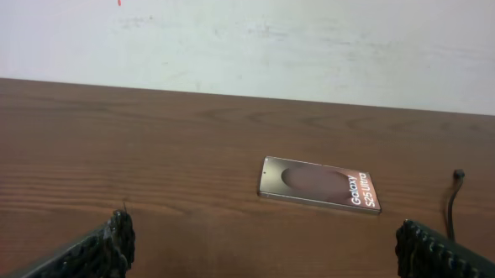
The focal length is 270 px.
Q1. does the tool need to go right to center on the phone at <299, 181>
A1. Yes.

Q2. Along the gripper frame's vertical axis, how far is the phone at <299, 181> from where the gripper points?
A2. Shift 0.144 m down.

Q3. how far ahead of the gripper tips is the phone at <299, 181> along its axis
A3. 0.238 m in the pointing direction.

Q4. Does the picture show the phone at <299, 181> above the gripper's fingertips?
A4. Yes.

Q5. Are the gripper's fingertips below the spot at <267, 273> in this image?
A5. No.

